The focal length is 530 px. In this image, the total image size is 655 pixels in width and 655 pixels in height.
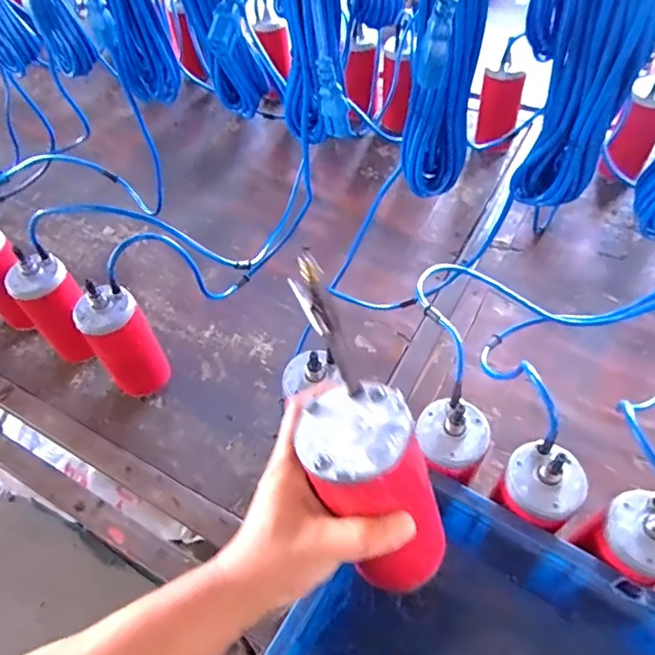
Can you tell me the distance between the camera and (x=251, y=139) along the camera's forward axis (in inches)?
46.25

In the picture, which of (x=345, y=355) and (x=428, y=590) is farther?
(x=345, y=355)

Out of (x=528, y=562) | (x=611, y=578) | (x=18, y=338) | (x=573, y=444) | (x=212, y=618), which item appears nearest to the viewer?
(x=212, y=618)

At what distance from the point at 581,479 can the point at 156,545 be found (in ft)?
1.662

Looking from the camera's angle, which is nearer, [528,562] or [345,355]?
[528,562]

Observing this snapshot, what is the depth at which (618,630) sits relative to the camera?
494 mm

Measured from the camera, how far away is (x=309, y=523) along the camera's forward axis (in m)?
0.347

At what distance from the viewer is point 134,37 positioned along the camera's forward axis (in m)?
0.599

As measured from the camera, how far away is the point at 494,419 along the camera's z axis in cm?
71.7

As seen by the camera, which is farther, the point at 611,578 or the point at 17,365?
the point at 17,365

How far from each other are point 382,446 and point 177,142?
1.031 meters

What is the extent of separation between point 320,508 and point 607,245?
2.571 ft

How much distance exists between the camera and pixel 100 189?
111.5 centimetres

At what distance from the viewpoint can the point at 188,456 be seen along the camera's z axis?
2.317 ft

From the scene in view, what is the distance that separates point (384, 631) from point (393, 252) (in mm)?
573

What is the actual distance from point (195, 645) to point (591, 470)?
0.548 metres

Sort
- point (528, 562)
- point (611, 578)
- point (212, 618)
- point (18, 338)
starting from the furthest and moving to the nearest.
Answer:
point (18, 338) > point (528, 562) > point (611, 578) > point (212, 618)

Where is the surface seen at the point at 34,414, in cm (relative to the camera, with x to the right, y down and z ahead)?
(-43.3, 12.9, 77.9)

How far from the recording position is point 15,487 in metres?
1.356

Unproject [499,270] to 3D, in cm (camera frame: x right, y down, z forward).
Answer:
(28.7, -9.5, 87.8)

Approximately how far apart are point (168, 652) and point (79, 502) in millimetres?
418

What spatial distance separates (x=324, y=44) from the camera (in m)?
0.514

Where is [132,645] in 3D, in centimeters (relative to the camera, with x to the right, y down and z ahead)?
(-12.1, 19.9, 32.9)
